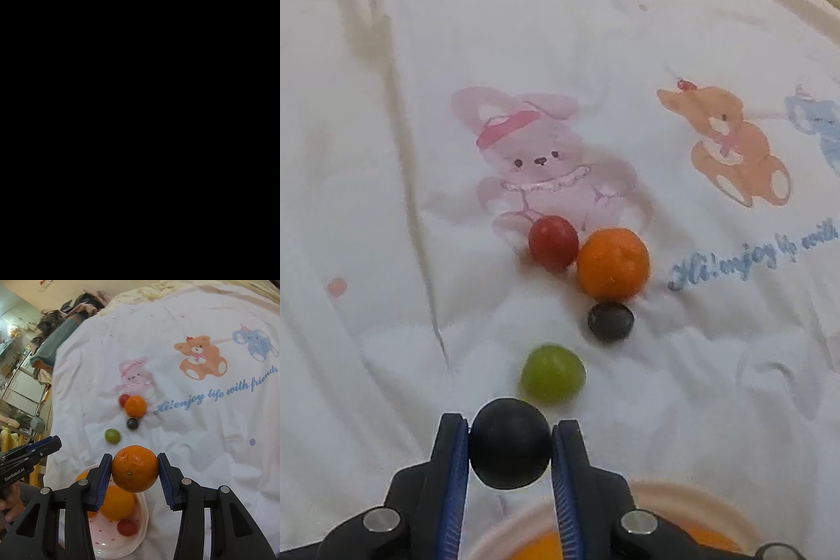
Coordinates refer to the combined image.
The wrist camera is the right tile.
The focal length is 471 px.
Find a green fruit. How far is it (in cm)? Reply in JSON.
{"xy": [553, 372], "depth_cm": 23.1}
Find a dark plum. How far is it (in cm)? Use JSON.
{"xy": [509, 444], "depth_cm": 11.9}
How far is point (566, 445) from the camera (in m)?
0.107
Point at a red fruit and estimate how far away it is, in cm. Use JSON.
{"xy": [553, 241], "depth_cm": 26.9}
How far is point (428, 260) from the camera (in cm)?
25.9
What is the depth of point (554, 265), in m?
0.274
